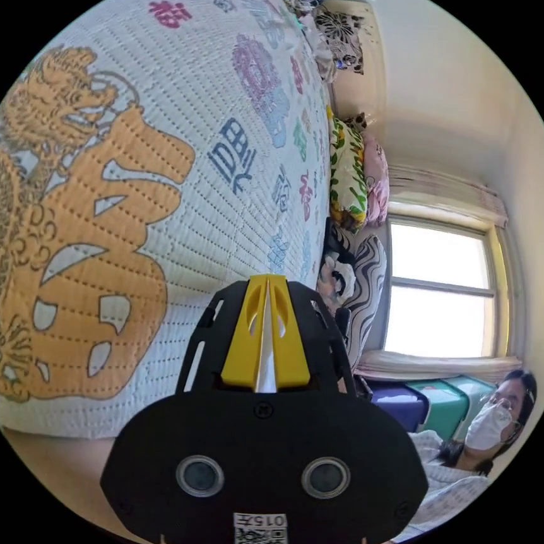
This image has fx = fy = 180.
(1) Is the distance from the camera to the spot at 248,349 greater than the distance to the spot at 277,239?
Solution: Nope.
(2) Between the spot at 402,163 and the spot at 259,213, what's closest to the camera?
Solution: spot at 259,213
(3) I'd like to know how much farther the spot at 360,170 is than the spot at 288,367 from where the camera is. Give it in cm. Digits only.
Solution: 107.2
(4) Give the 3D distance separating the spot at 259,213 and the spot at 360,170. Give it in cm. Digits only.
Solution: 135.2
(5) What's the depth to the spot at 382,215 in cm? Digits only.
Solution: 139.0
